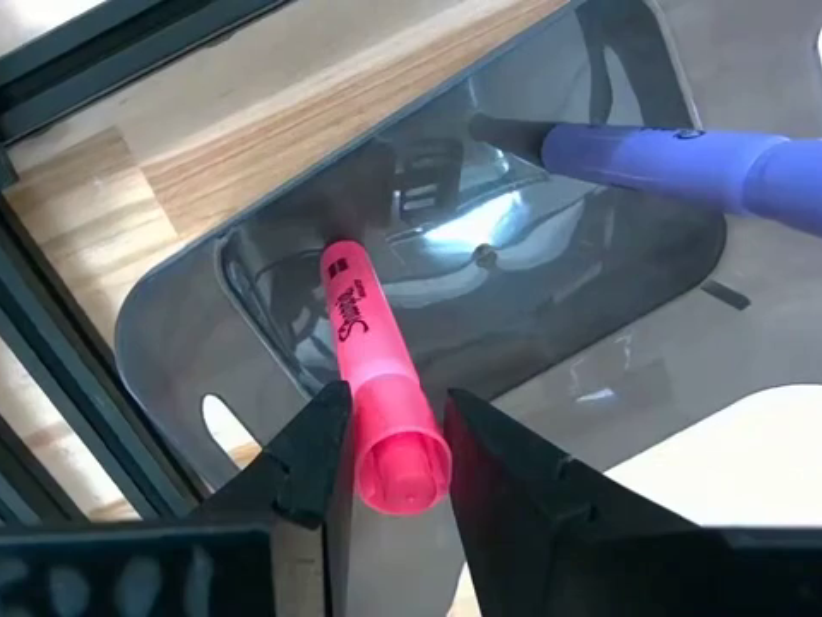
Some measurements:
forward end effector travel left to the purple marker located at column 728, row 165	2 cm
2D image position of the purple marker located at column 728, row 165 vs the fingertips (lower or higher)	higher
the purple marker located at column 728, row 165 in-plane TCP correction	7 cm right / 5 cm up
